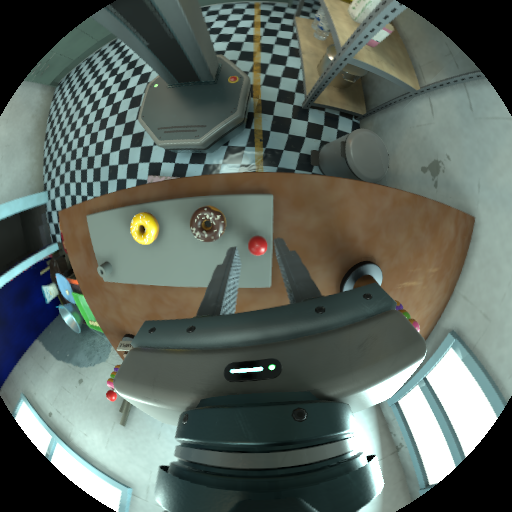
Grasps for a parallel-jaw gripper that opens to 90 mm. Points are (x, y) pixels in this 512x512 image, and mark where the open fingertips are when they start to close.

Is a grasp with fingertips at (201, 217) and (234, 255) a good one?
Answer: No

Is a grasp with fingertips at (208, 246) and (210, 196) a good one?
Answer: Yes

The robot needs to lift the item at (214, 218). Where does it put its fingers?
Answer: [[192, 203], [226, 241]]

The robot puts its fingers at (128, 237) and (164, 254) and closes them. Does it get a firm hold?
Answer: No

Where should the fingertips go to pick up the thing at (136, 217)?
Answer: [[139, 205], [156, 247]]

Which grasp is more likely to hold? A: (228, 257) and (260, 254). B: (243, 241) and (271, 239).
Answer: B

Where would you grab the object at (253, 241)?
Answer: [[240, 243], [274, 241]]

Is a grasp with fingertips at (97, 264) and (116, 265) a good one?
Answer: Yes

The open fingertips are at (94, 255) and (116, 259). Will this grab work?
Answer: No

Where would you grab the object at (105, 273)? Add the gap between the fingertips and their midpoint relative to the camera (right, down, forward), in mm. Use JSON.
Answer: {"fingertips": [[101, 258], [113, 277]], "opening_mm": 44, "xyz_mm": [-280, 23, 247]}

